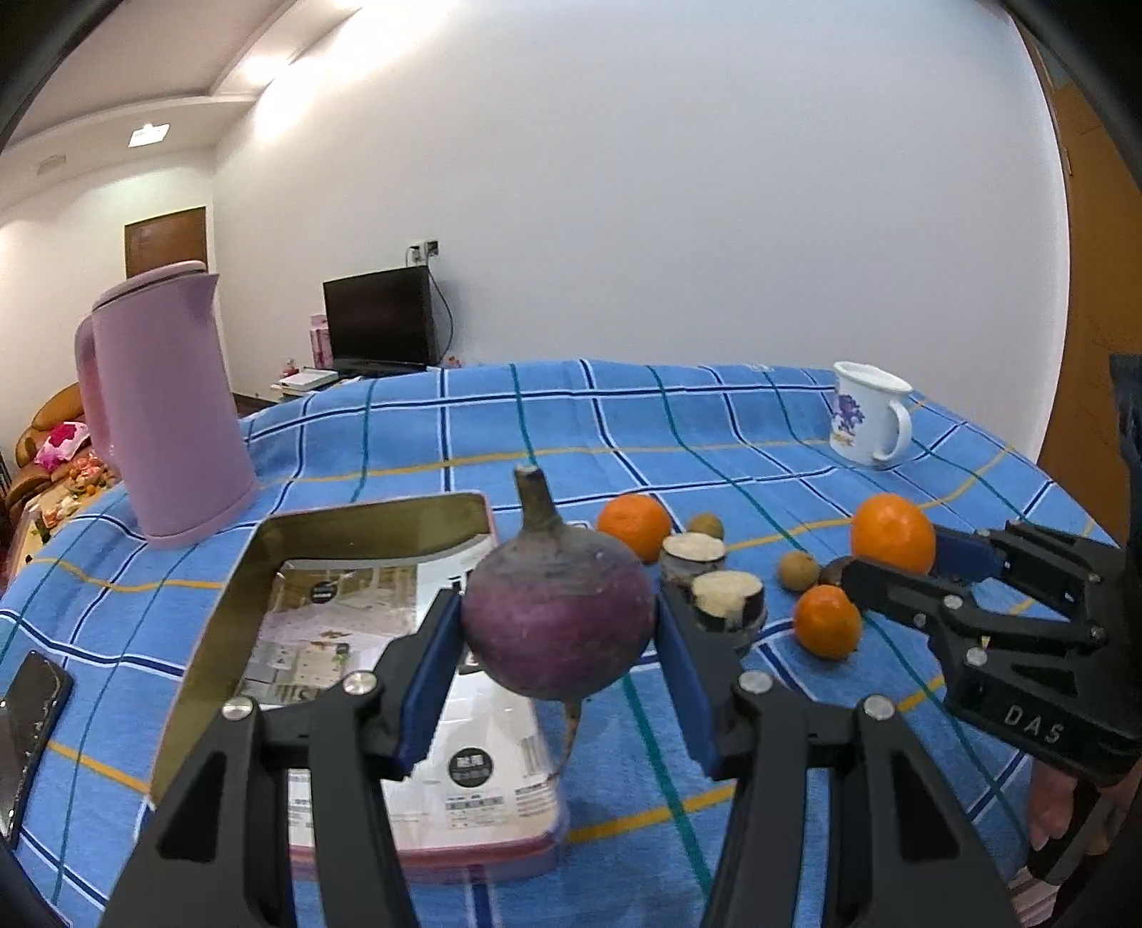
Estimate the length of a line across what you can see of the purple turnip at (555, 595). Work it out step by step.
Physical size ≈ 4.7 cm
Endpoints: (486, 673), (609, 536)
Apparent size = √((609 − 486)² + (673 − 536)²) = 184 px
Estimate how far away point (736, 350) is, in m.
1.291
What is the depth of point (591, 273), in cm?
141.1
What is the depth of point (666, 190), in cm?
115.1
